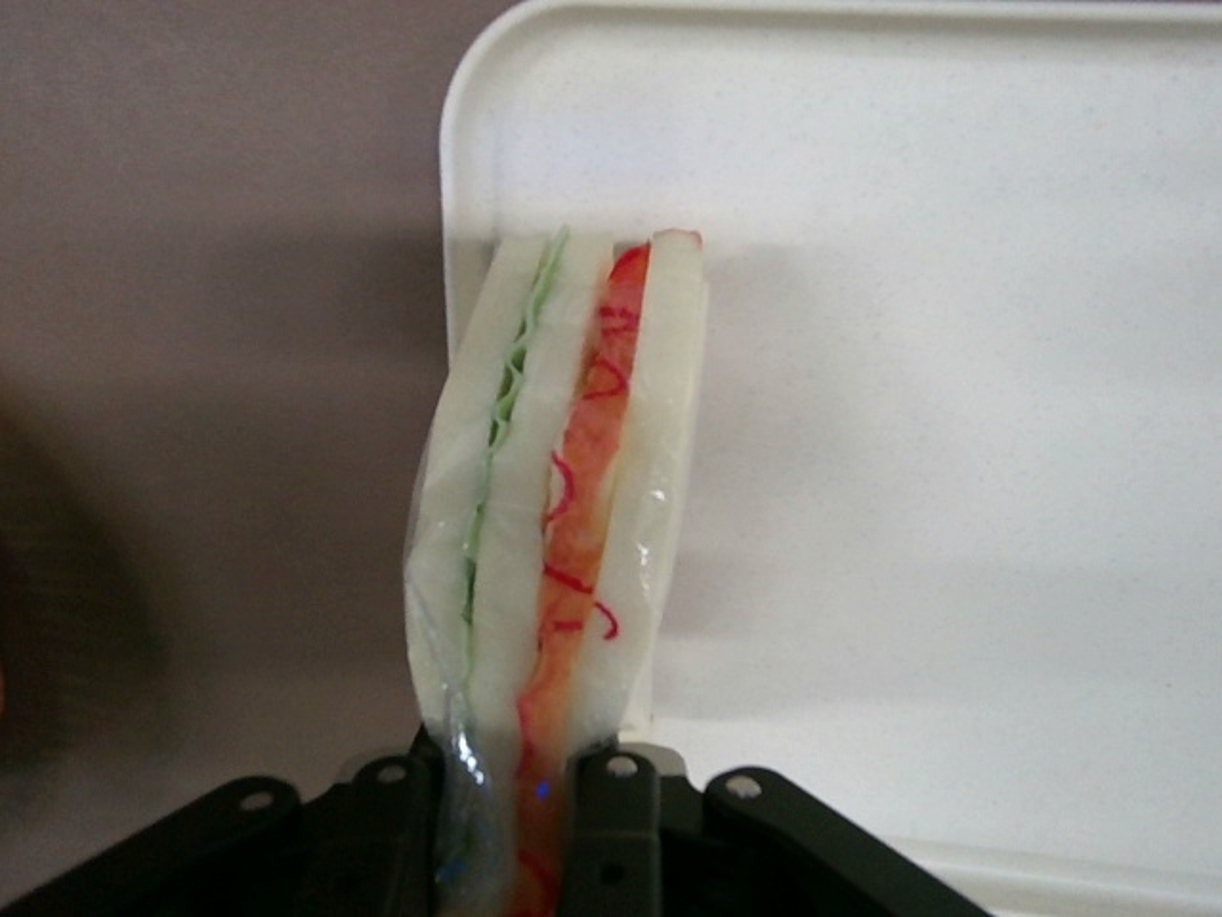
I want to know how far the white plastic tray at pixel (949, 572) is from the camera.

21.7 centimetres

